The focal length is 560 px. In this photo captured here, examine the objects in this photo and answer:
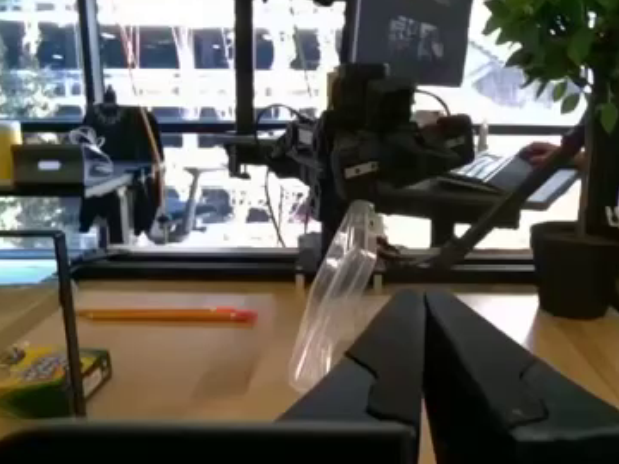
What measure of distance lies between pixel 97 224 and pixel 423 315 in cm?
225.0

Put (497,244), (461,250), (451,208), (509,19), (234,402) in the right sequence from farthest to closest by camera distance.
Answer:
1. (451,208)
2. (497,244)
3. (461,250)
4. (509,19)
5. (234,402)

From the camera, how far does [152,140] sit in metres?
2.598

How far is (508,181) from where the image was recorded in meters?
1.055

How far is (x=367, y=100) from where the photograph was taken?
24.75 inches

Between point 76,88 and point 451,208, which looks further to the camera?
point 76,88

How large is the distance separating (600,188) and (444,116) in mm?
244

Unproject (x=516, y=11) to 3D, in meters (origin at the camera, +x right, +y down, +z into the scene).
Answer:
(0.228, -0.243, 0.583)

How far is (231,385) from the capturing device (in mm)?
522

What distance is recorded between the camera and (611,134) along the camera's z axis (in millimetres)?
671

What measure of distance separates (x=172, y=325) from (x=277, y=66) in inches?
89.65

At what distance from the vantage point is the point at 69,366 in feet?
1.204

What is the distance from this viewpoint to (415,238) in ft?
3.341

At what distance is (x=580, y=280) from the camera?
612 millimetres

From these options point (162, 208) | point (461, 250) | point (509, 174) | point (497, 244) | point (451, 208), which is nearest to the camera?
point (461, 250)

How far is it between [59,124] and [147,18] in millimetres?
727

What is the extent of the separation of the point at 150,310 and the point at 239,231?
2466mm

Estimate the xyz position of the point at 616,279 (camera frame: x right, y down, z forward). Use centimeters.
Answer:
(36.4, 5.7, 62.4)

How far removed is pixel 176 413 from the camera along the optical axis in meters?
0.478

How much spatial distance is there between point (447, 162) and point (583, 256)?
197 mm

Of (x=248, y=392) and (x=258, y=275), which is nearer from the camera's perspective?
(x=248, y=392)

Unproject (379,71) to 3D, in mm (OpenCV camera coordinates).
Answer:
(84, -192, 655)

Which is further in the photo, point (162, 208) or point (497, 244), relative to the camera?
point (162, 208)
